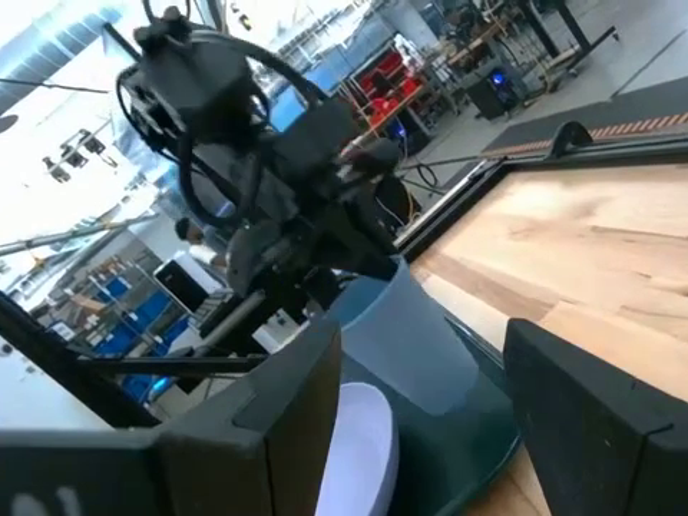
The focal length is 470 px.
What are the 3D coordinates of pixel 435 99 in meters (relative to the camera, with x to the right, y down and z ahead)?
(0.998, -1.720, 4.983)

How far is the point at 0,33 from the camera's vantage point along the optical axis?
3.74m

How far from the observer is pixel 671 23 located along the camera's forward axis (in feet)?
12.03

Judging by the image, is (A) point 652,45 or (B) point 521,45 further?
(B) point 521,45

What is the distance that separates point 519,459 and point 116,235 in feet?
15.44

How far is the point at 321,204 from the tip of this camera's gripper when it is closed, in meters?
0.26

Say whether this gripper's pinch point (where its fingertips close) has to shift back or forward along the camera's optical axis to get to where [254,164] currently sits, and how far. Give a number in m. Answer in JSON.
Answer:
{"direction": "forward", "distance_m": 0.248}

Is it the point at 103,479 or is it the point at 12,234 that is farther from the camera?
the point at 12,234

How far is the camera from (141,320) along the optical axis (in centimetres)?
453.2

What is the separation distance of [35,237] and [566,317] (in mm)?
4750

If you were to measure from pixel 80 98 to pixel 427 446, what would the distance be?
4.78 m

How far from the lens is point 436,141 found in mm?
5076

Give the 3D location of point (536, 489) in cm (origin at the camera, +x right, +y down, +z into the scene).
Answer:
(12.0, 14.4, 27.8)

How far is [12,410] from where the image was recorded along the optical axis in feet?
12.01

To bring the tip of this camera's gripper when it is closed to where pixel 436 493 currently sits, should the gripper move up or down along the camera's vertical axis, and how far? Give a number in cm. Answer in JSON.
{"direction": "down", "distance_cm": 15.4}

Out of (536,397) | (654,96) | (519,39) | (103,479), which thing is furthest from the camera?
(519,39)

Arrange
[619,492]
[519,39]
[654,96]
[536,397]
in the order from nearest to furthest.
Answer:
[619,492] → [536,397] → [654,96] → [519,39]

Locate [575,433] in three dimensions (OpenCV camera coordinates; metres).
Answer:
(0.037, 0.028, 0.071)

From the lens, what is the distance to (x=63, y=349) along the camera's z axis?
0.72 m

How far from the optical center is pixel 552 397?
78 mm

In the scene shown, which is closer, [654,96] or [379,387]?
[379,387]

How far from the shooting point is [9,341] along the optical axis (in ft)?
2.29

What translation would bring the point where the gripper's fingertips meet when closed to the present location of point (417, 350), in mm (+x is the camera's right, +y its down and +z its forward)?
(38, 52, 245)

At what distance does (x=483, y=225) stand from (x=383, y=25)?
4791 mm

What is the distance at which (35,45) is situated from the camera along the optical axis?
12.663ft

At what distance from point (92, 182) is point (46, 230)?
0.56 m

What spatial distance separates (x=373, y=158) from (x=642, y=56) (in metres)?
4.28
